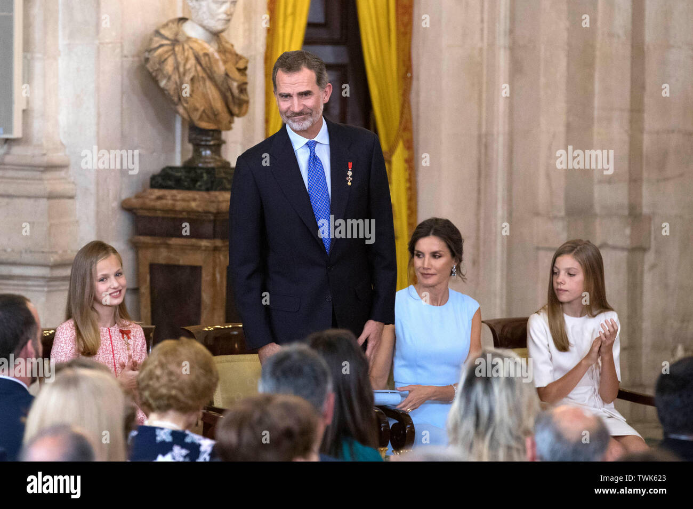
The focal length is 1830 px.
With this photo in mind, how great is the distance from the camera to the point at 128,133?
1190 centimetres

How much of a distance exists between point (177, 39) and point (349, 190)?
16.5ft

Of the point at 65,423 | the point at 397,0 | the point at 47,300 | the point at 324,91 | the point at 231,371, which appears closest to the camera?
the point at 65,423

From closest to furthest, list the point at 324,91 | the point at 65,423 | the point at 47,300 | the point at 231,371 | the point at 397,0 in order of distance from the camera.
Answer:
the point at 65,423 → the point at 324,91 → the point at 231,371 → the point at 47,300 → the point at 397,0

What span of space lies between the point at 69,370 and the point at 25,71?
705 cm

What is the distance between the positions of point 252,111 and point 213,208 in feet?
7.58

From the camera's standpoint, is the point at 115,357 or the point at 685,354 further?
the point at 685,354

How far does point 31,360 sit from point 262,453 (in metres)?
2.15

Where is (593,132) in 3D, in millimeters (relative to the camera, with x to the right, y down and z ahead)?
(1650, -815, 12219)

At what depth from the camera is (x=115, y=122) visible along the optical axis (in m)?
11.7

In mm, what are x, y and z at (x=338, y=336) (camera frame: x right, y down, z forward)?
(-21, 229, 5066)

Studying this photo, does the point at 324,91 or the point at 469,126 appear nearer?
the point at 324,91

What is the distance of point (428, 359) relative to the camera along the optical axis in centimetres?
775

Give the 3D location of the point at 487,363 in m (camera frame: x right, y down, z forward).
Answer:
(0.38, 0.29, 4.96)

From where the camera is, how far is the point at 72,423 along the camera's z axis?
4.16m

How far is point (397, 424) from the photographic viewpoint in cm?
686

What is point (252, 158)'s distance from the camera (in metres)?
6.64

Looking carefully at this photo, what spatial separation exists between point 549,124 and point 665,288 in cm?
137

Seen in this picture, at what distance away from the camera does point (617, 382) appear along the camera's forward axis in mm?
7711

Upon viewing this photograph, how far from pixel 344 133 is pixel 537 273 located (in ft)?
19.8

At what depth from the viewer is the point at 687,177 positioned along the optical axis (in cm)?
1250

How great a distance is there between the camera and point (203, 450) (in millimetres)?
4762

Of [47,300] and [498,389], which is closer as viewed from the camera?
[498,389]
